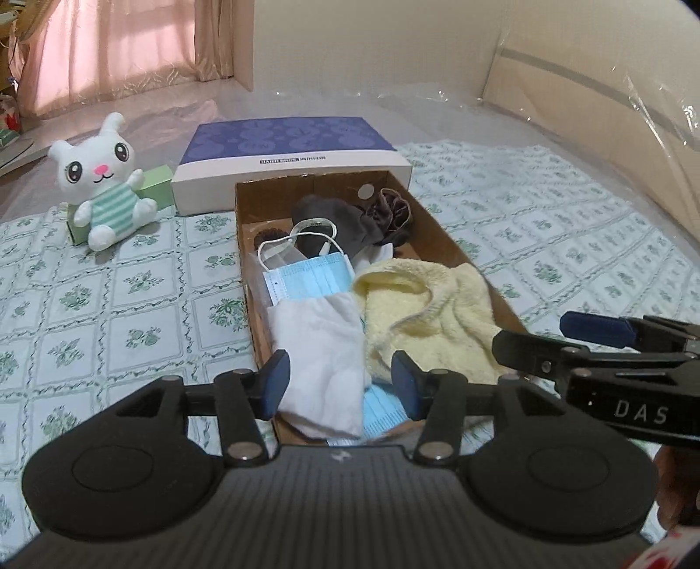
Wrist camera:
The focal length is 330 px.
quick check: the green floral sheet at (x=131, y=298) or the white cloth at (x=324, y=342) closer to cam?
white cloth
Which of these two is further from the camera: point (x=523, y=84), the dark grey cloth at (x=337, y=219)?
point (x=523, y=84)
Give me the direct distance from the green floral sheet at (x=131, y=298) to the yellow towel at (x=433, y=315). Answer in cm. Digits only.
31.6
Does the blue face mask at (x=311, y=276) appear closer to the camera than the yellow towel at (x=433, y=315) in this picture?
No.
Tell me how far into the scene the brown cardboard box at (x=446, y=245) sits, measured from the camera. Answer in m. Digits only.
0.341
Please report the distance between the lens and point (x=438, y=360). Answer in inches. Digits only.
9.6
